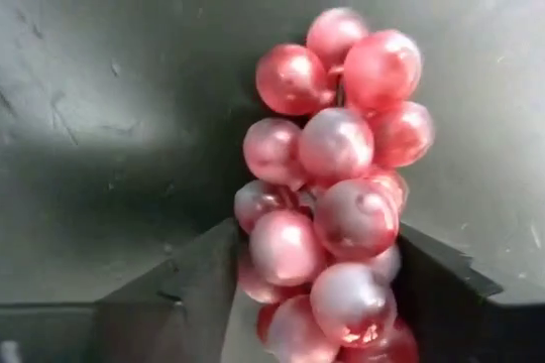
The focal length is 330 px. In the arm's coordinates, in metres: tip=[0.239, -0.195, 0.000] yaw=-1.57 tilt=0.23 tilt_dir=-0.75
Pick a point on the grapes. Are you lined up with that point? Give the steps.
Grapes: at (332, 178)
Where the gripper would land: (317, 233)
Gap right in the image ≈ -0.002 m
Gap up in the image ≈ 0.024 m
Image right, in the arm's axes = (cos(yaw), sin(yaw)) = (cos(-1.57), sin(-1.57)) = (0.001, -1.000)
Image up, in the arm's axes = (-sin(yaw), cos(yaw)) = (1.000, 0.001)
Move = gap right × image right + gap up × image up = -0.002 × (0.001, -1.000) + 0.024 × (1.000, 0.001) = (0.024, 0.002) m
Goal = tip + move = (0.239, -0.195) + (0.024, 0.002) = (0.263, -0.193) m
Length of the move = √(0.024² + 0.002²) = 0.024 m
Lined up (within 0.02 m)? 0.024 ≥ 0.02, so no
